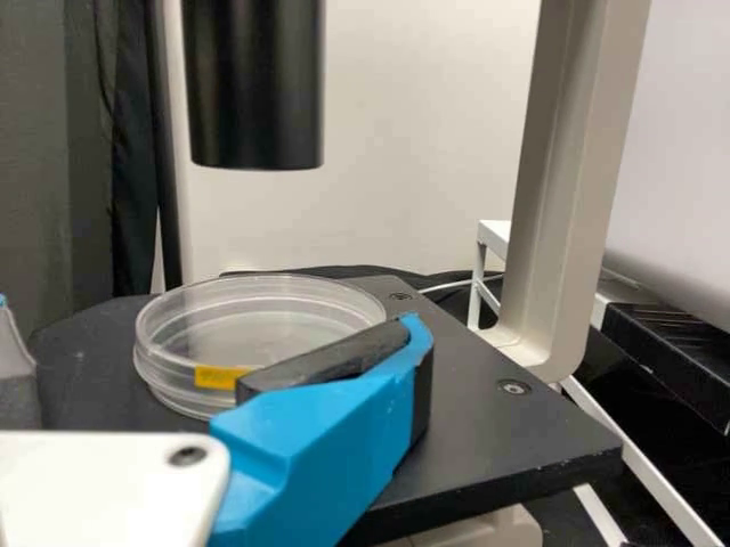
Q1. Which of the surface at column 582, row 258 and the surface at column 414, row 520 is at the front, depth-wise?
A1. the surface at column 414, row 520

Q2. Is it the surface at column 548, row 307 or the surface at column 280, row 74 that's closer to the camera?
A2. the surface at column 280, row 74

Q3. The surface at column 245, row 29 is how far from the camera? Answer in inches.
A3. about 5.5 in

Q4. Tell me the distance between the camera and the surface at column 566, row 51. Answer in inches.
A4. about 8.5 in

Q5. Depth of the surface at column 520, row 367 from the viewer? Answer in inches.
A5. about 8.1 in

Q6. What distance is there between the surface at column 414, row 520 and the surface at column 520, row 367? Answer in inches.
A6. about 3.4 in

